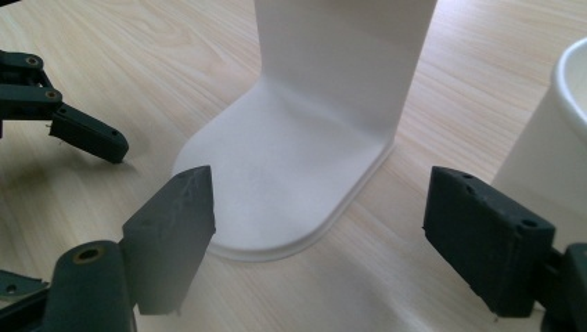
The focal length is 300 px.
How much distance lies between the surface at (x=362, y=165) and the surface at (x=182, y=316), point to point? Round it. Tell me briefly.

The distance is about 0.12 m.

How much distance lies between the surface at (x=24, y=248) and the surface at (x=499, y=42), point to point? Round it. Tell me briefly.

The distance is about 0.37 m.

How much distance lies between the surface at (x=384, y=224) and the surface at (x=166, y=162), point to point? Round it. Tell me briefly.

The distance is about 0.14 m.

